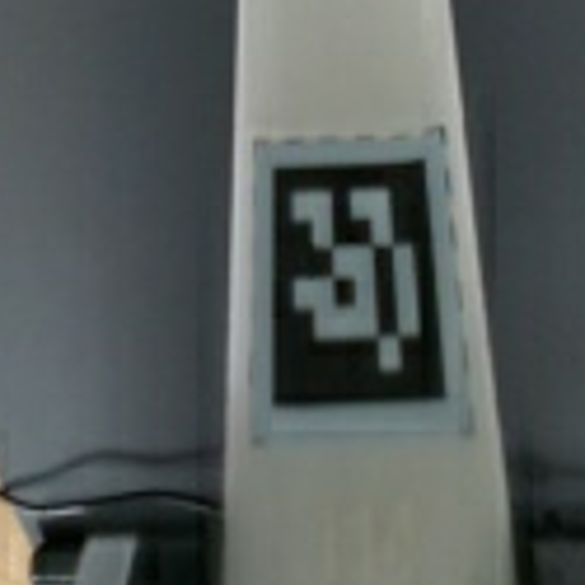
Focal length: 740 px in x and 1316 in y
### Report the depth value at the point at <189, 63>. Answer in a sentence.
The photo places the point at <189, 63> at a depth of 30.7 cm.

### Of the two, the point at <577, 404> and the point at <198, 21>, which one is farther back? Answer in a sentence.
Of the point at <577, 404> and the point at <198, 21>, the camera is farther from the point at <577, 404>.

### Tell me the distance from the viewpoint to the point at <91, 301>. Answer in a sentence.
Along the camera's viewing axis, the point at <91, 301> is 39.5 cm out.

